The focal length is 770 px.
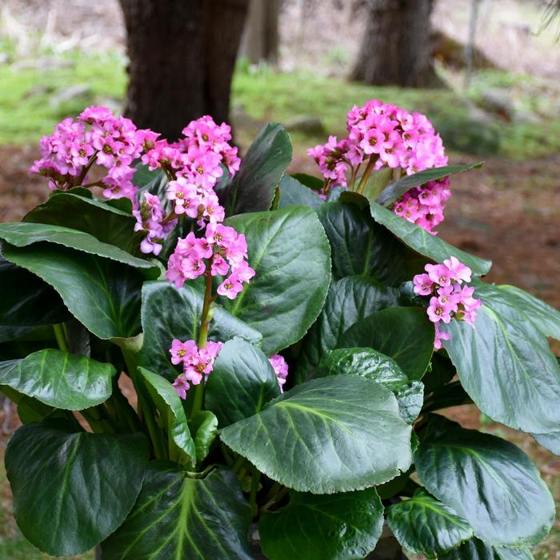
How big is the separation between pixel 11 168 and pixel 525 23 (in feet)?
40.3

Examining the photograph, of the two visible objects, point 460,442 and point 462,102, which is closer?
point 460,442

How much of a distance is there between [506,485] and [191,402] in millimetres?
543

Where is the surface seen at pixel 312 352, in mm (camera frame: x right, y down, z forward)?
(59, 133, 1405)

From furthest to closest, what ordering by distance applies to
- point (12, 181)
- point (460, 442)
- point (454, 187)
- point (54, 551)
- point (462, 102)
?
point (462, 102) > point (454, 187) > point (12, 181) > point (460, 442) > point (54, 551)

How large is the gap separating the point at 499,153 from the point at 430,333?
21.1 feet

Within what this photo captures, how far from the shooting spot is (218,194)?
60.2 inches

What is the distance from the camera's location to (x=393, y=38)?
362 inches

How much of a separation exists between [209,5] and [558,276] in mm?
2567

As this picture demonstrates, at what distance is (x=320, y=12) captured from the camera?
15422mm

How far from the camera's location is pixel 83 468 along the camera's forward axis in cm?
117

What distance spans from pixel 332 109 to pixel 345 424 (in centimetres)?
694

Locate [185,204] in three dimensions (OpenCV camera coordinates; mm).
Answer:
(-150, -120, 1216)

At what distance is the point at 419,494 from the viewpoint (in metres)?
1.25

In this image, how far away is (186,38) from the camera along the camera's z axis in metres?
4.36

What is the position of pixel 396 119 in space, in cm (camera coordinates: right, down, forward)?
(22, -30, 142)

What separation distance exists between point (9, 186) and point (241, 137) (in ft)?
7.53

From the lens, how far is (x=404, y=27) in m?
9.03

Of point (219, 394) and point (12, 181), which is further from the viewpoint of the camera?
point (12, 181)

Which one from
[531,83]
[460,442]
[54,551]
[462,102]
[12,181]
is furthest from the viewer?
[531,83]

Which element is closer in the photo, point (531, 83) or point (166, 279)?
point (166, 279)

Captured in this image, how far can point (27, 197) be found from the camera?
4727 millimetres

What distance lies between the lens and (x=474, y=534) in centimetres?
120
